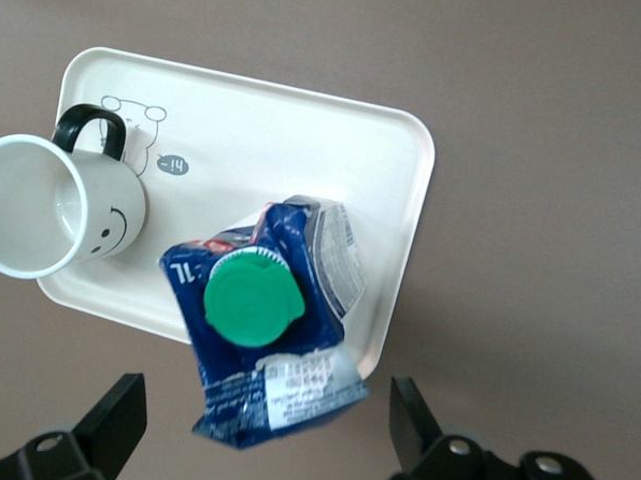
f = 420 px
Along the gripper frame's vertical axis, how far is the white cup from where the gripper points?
To line the gripper up with the white cup in its own frame, it must move 0.063 metres up.
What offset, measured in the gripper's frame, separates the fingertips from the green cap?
For the jaws to reach the green cap, they need to travel 0.005 metres to the left, 0.041 metres up and 0.020 metres back.
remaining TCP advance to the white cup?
For the fingertips to be even with the white cup, the arm must advance 0.185 metres.
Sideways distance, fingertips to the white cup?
Centering the tool tip on the white cup calls for a sideways translation of 0.196 metres to the left.
